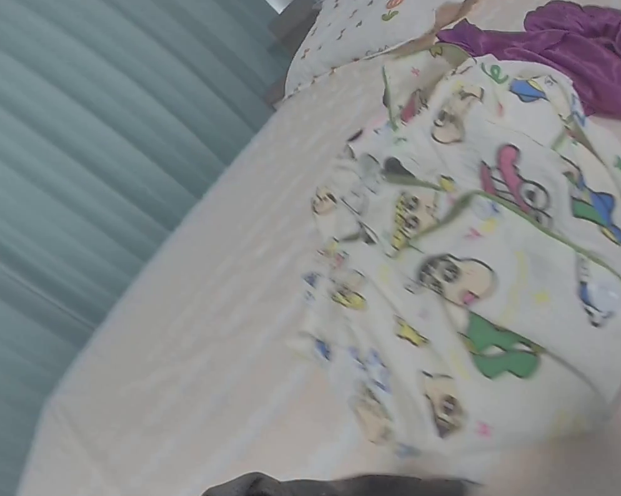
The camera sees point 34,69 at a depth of 980 mm.
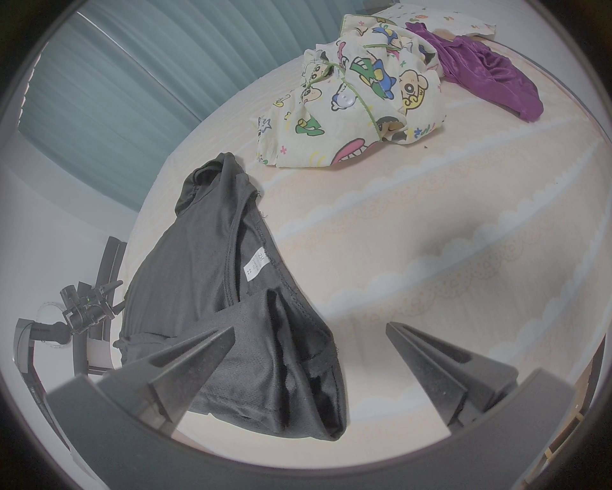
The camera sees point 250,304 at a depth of 121 mm.
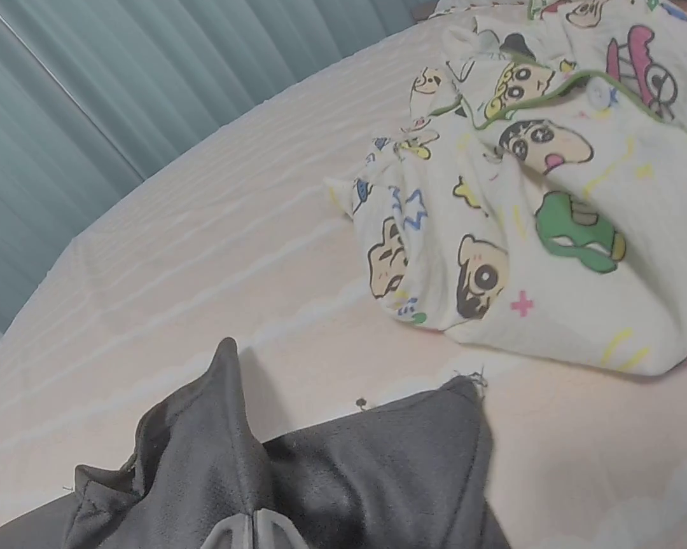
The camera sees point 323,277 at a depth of 212 mm.
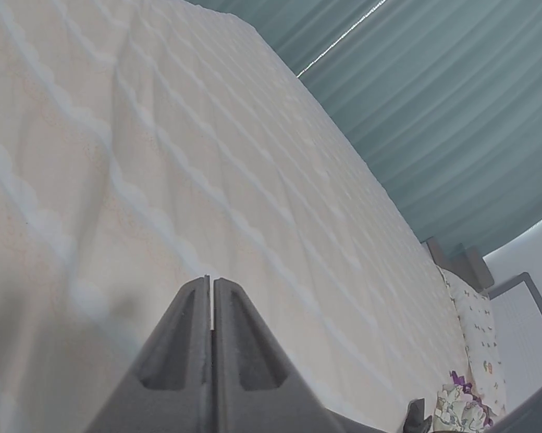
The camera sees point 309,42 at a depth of 1202 mm.
